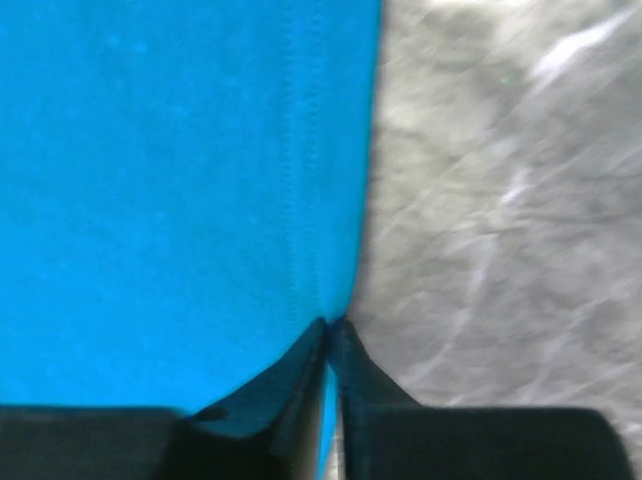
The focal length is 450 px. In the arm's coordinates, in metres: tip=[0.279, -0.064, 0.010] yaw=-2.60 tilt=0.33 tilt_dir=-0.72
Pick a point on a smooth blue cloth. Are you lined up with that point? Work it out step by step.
Smooth blue cloth: at (170, 150)
Where the gripper would land: (332, 324)
Error right in the image ≈ -0.043 m
Error up in the image ≈ 0.058 m
Image right, in the arm's axes = (cos(yaw), sin(yaw)) = (cos(-2.60), sin(-2.60)) = (-0.857, -0.516)
Image up, in the arm's axes = (-sin(yaw), cos(yaw)) = (0.516, -0.857)
Move = error right × image right + error up × image up = -0.043 × (-0.857, -0.516) + 0.058 × (0.516, -0.857) = (0.067, -0.028) m
New position = tip + move = (0.279, -0.064) + (0.067, -0.028) = (0.346, -0.092) m
Length of the move = √(0.067² + (-0.028)²) = 0.073 m
Lined up (within 0.02 m)? 0.073 ≥ 0.02, so no
